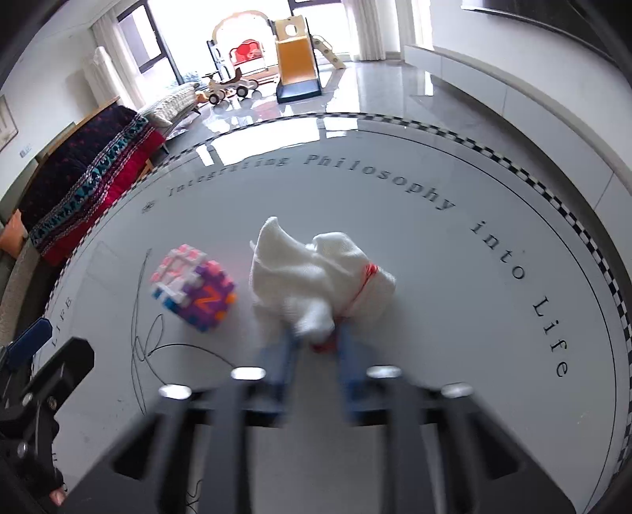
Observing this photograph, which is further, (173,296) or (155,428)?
(173,296)

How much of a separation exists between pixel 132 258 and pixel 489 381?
1.019 ft

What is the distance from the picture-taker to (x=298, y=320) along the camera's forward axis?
0.11m

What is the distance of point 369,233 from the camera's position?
0.521ft

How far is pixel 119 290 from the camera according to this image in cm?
17.9

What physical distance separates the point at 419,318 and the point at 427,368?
28 millimetres

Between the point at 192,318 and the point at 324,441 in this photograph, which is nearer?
the point at 324,441

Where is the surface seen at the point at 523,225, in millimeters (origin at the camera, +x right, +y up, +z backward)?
(161, 32, -137)

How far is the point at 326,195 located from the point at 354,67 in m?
2.94

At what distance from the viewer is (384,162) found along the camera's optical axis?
19.8cm

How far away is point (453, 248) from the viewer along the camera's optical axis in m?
0.14

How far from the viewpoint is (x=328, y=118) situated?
0.879ft

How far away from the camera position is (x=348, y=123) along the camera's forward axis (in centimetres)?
25.1

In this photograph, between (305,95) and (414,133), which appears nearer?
(414,133)

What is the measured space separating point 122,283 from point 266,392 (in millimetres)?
212

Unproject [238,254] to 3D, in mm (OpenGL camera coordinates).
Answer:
(-57, 9, -171)

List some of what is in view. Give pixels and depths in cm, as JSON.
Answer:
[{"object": "toy cube", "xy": [196, 295], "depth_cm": 11.9}, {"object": "white crumpled cloth", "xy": [316, 273], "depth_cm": 11.2}, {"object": "bench", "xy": [454, 316], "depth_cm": 11.7}]

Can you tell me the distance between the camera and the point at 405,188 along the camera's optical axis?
17.6 centimetres
